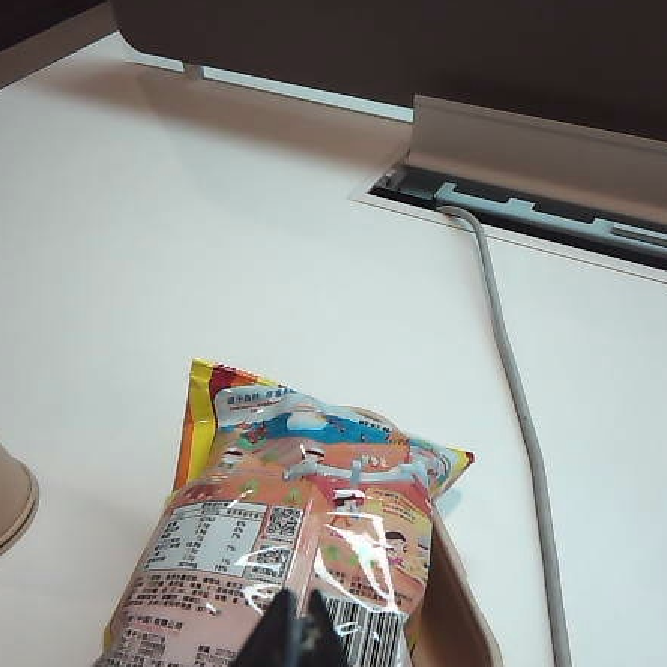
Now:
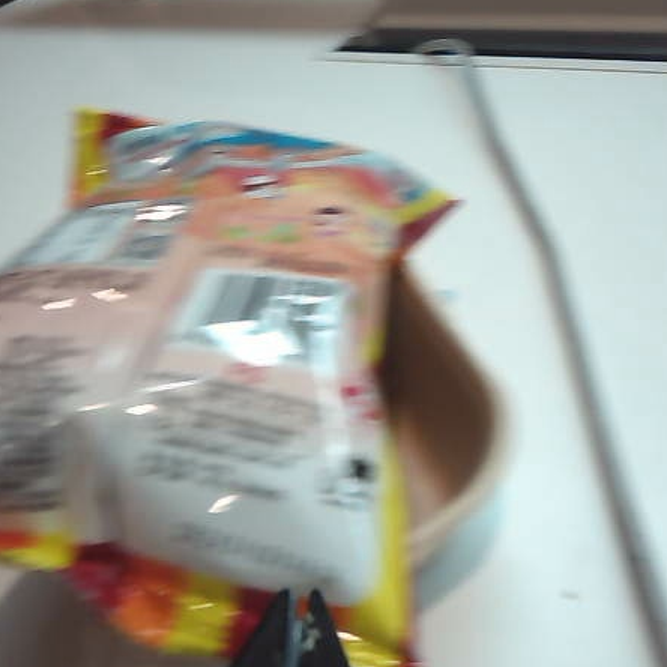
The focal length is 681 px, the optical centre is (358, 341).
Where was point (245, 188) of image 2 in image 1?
[335, 503]
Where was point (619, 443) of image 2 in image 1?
[568, 659]
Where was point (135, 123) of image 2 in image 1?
[238, 378]
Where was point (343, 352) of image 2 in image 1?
[402, 666]
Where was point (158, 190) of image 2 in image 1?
[273, 488]
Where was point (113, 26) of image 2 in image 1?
[162, 114]
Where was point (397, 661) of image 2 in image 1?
out of view
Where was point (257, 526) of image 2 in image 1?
out of view
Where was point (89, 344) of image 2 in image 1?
hidden
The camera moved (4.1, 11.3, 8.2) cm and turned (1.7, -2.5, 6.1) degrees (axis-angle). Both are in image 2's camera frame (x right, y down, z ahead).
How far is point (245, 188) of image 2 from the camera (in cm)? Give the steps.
Match in image 1: (335, 503)
Lens distortion: small
Without the rotation = (335, 503) rotated by (-1.7, 2.5, -6.1) degrees = (383, 524)
Disparity in y = 524 - 188 = 336 px
Pixels from centre = 524 - 341 = 183 px
Depth = (focal length · move down - pixels from centre · move ahead) / disparity = (681 · 11.3 - 183 · 8.2) / 336 = (7695.3 - 1500.6) / 336 = 6194.7 / 336 = 18.4 cm
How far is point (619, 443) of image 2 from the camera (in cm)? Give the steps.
Match in image 1: (568, 659)
Lens distortion: small
Without the rotation = (568, 659) rotated by (-1.7, 2.5, -6.1) degrees = (639, 663)
Disparity in y = 663 - 443 = 220 px
Pixels from centre = 663 - 341 = 322 px
Depth = (focal length · move down - pixels from centre · move ahead) / disparity = (681 · 11.3 - 322 · 8.2) / 220 = (7695.3 - 2640.4) / 220 = 5054.9 / 220 = 23.0 cm
